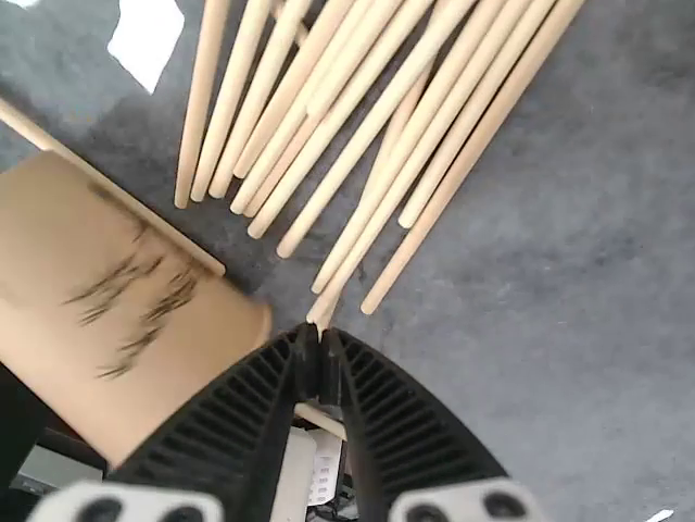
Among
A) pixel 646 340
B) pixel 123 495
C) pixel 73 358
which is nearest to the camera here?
pixel 123 495

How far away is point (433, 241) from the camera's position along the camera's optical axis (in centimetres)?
18.5

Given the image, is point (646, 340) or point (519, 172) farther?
point (646, 340)

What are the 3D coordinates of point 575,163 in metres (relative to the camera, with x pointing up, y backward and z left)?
(0.032, -0.161, -0.071)

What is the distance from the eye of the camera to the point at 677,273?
184 millimetres

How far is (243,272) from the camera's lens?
20.2cm

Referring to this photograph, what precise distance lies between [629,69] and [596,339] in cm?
11.3

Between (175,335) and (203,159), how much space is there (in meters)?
0.058

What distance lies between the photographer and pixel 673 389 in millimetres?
224

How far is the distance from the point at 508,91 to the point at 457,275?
7.4 centimetres

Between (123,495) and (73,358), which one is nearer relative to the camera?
(123,495)

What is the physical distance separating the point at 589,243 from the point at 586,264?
0.40 inches

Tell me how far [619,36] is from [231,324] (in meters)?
0.147

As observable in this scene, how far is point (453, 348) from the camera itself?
0.219 m

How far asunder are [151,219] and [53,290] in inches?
1.83

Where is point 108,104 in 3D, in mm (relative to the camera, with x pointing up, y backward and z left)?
(51, -161, 82)

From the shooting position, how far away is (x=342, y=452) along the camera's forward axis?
0.267 m

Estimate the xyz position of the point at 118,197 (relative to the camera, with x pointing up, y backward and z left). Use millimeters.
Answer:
(23, -173, 84)

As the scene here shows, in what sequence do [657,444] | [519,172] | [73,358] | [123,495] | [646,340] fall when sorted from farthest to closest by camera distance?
[657,444] > [646,340] > [519,172] > [73,358] > [123,495]

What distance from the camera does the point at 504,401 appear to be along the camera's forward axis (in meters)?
0.239

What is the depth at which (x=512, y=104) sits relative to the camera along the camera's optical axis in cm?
14.7

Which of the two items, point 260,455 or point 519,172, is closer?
point 260,455

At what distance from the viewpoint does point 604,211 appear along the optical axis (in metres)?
0.171
